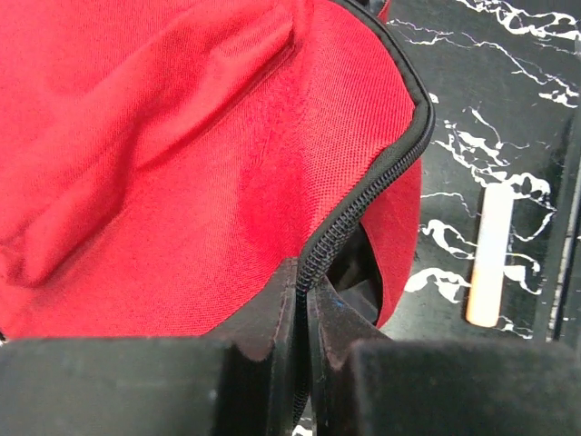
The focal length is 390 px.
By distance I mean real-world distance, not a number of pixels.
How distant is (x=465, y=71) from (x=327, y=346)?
352 millimetres

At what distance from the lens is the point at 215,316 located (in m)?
0.214

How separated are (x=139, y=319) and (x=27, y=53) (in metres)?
0.166

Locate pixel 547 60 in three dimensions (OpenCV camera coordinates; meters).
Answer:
(0.241, -0.147, 0.353)

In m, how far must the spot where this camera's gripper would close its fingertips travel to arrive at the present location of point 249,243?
0.077

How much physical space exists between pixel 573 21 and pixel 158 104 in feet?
1.276

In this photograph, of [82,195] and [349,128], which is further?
[82,195]

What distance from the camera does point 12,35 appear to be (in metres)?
0.232

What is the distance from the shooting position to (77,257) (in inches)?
9.57

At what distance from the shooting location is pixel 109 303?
0.772ft

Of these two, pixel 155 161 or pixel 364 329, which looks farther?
pixel 155 161

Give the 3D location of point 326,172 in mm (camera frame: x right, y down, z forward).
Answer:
(13, -16, 139)

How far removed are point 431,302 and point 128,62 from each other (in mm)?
276

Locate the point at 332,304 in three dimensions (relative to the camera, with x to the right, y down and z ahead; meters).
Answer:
(0.011, 0.021, 0.096)

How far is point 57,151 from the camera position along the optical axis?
0.225 meters

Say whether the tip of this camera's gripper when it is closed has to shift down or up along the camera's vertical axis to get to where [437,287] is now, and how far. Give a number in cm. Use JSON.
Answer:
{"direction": "down", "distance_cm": 3.8}

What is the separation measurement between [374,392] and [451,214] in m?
0.324

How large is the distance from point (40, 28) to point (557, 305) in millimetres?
425

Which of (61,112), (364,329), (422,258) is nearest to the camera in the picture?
(364,329)

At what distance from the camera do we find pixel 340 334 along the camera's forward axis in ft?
0.254

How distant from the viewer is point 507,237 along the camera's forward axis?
0.315 meters

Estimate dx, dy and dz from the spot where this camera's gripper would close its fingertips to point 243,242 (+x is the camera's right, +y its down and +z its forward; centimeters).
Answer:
(-3.0, -0.6, 7.3)

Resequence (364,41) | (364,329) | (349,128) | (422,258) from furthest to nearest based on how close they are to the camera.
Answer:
(422,258), (364,41), (349,128), (364,329)

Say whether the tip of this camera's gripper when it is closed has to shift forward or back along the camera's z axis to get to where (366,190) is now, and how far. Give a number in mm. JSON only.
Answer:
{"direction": "back", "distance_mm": 26}

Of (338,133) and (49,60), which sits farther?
(49,60)

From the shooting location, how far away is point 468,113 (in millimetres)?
341

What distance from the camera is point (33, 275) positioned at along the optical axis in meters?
0.232
